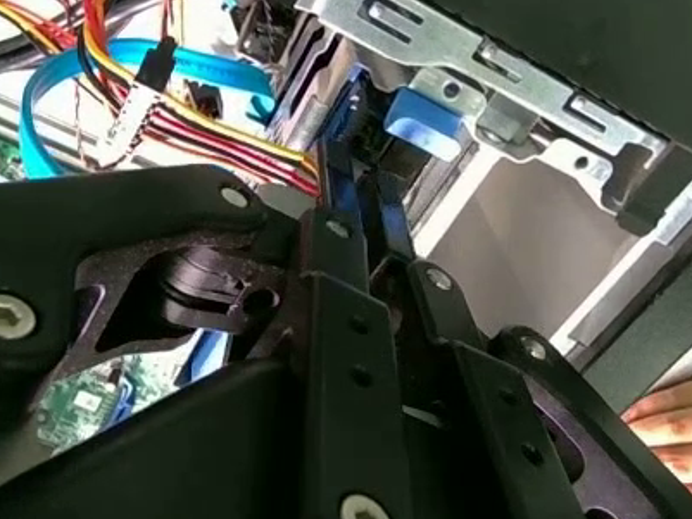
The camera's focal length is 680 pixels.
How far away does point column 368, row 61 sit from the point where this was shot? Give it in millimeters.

154

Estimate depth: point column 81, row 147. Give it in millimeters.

300

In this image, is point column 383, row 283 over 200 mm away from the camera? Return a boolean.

False

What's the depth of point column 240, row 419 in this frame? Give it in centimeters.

8.0

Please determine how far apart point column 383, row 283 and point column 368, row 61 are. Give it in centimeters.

5.4

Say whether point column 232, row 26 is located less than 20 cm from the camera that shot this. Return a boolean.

False

